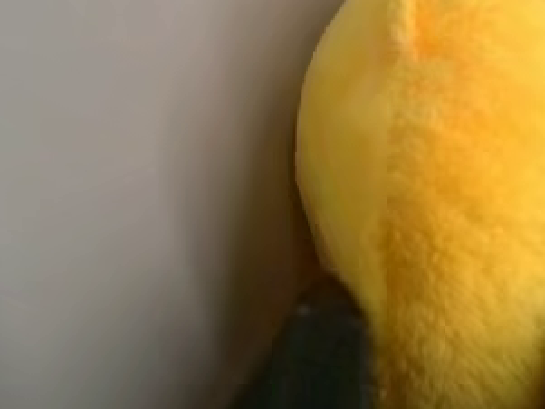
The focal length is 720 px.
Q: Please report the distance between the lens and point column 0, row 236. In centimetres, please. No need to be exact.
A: 7
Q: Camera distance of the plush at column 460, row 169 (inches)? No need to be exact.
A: 3
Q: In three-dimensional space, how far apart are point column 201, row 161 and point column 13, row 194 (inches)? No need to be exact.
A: 1
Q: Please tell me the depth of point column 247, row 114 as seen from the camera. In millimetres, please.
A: 103
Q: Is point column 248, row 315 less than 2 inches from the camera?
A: no
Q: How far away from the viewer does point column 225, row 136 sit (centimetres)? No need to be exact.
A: 10
